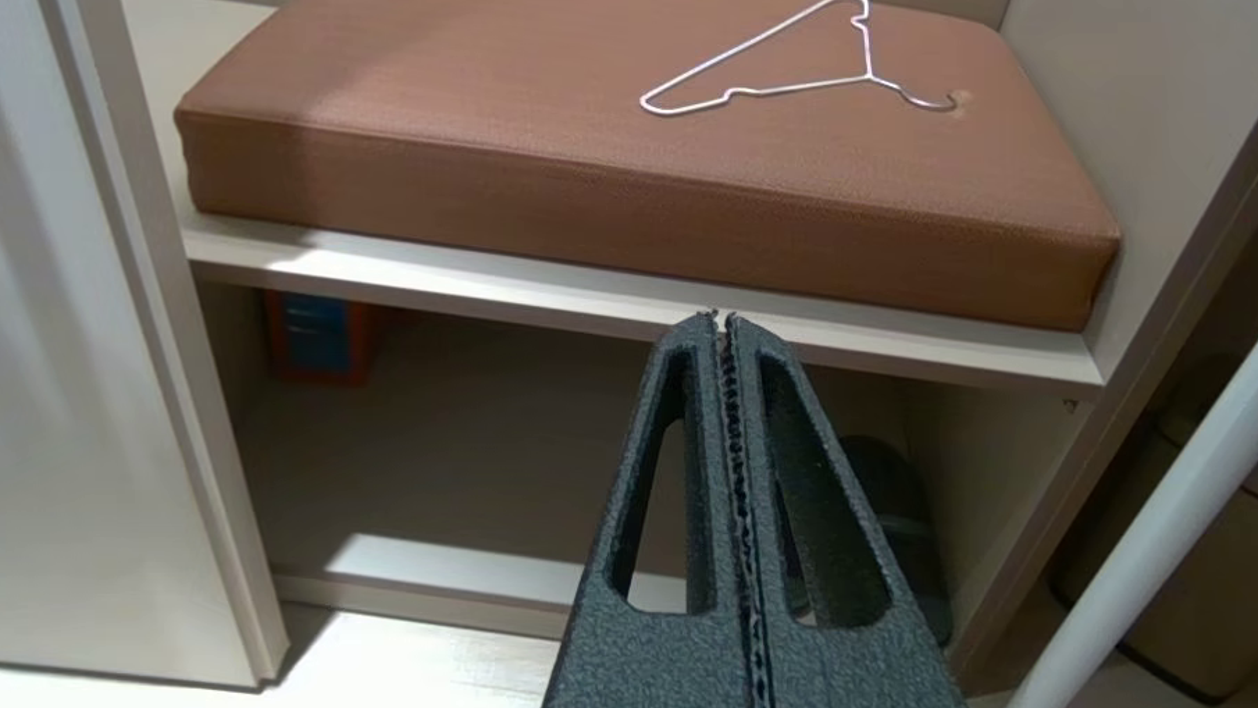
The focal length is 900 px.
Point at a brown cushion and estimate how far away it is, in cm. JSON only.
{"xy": [414, 113], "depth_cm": 63.6}
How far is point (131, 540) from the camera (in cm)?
70.2
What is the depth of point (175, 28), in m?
0.926
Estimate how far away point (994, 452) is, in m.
0.795
